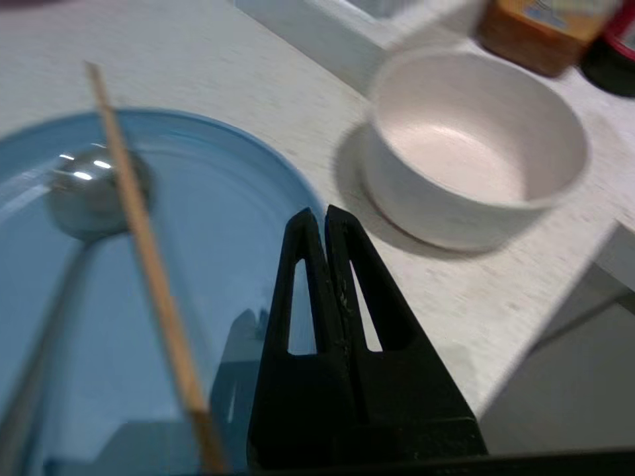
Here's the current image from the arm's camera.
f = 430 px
Not the pixel distance, the real one: how far is the silver spoon seen at <85, 192> from the cream-white bowl seen at <469, 152> (millimetres)? A rough figure will do.
Answer: Roughly 219 mm.
What's the 3D distance the surface at <73, 207> to the surface at <479, 172> (millimetres)? A rough figure will do.
Answer: Roughly 225 mm.
Please give distance of the surface at <315, 57> from the surface at <26, 171>. Measure in millimetres. A rough figure will do.
Answer: Roughly 202 mm.
In terms of distance to the camera, which is greater: the cream-white bowl seen at <469, 152> or the silver spoon seen at <85, 192>?
Answer: The cream-white bowl.
